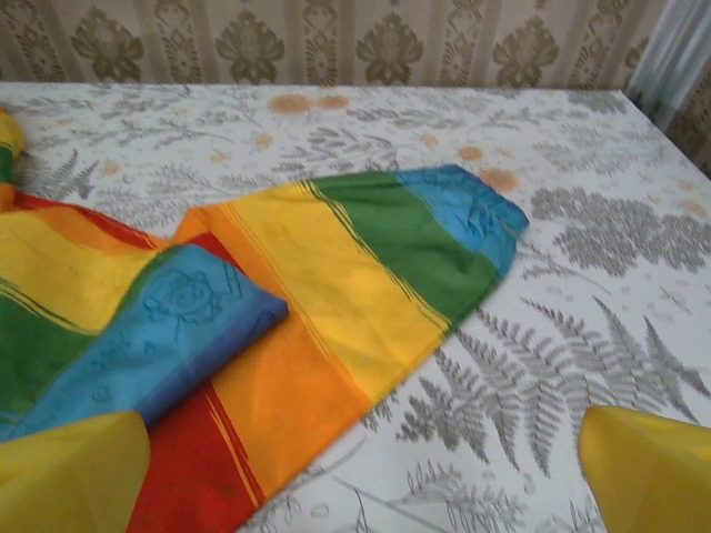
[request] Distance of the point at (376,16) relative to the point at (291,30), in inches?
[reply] 3.3 in
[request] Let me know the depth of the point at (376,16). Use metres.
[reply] 0.417 m
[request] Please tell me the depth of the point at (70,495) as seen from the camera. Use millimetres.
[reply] 70 mm
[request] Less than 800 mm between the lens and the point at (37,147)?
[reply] yes
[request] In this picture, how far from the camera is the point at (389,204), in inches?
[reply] 11.4 in
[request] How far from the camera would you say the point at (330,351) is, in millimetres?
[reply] 219 mm
